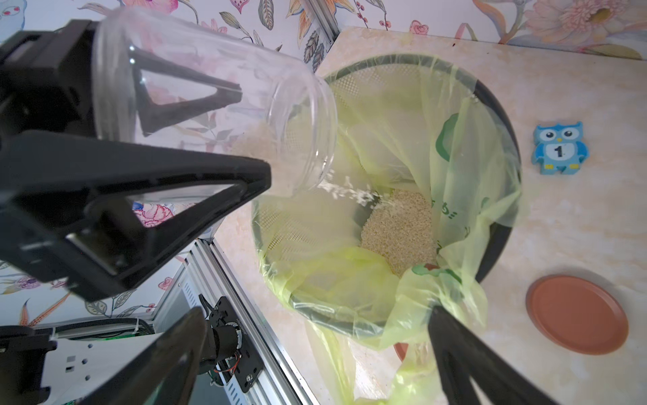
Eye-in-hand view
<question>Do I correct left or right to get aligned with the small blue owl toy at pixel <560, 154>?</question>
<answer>Right.</answer>
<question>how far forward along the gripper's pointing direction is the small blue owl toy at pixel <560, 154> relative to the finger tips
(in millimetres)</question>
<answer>About 251 mm.</answer>
